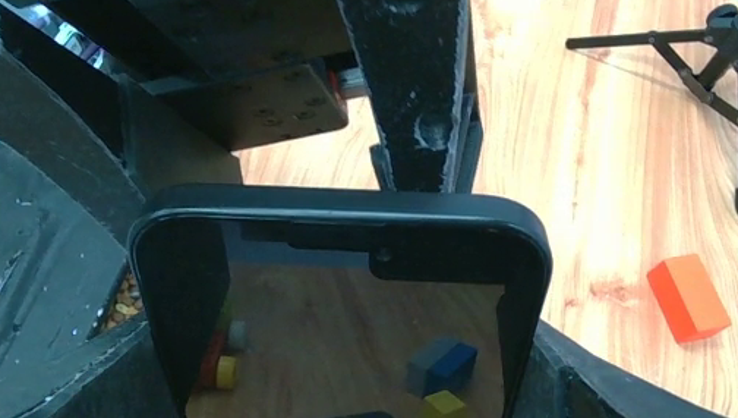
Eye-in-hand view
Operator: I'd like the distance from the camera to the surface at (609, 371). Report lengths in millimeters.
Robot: About 99 millimeters
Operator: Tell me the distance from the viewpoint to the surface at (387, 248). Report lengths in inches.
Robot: About 4.0 inches
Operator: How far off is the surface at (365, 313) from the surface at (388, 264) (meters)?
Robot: About 0.012 meters
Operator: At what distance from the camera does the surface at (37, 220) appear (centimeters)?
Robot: About 39.8 centimeters
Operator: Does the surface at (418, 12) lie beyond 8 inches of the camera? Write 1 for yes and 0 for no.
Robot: 0
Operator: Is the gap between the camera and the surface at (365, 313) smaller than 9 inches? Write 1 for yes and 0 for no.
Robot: 1
